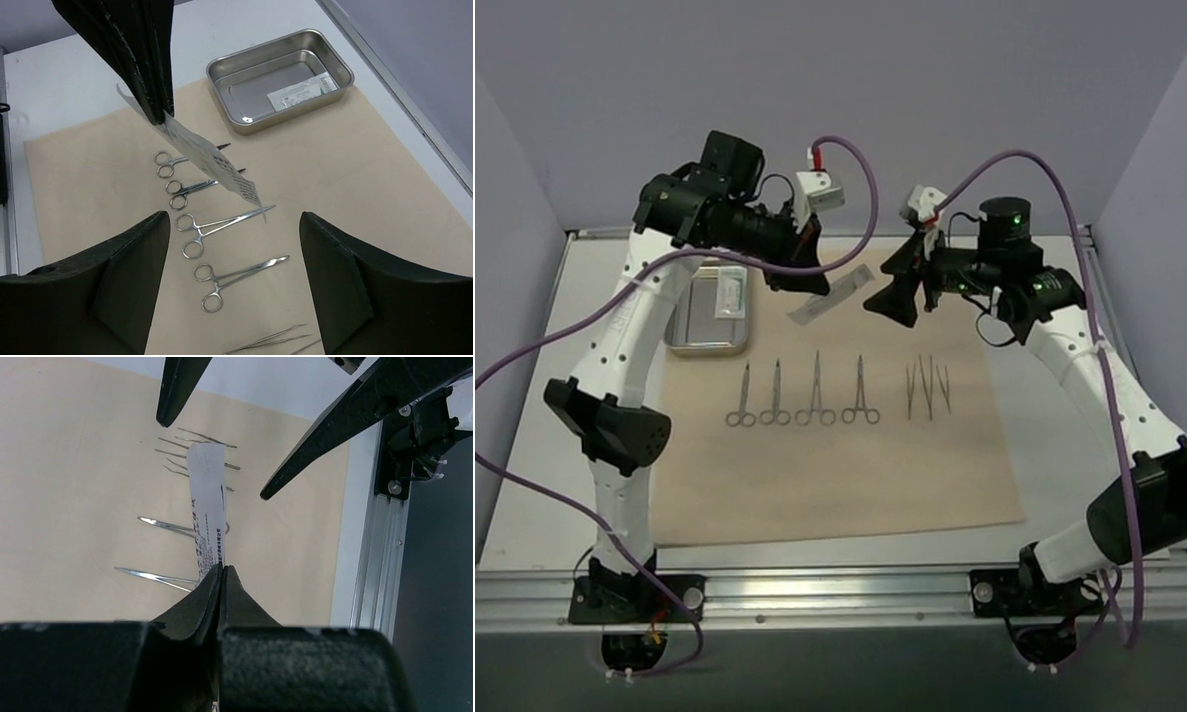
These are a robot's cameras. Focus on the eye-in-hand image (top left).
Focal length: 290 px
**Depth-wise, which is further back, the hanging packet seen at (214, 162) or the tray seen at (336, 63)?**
the tray

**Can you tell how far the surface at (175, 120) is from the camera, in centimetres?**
15 cm

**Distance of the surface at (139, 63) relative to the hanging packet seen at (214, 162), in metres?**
0.06 m

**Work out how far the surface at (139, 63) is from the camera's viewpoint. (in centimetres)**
13 cm

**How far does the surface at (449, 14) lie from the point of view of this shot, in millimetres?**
426 mm

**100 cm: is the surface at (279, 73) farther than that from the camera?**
no

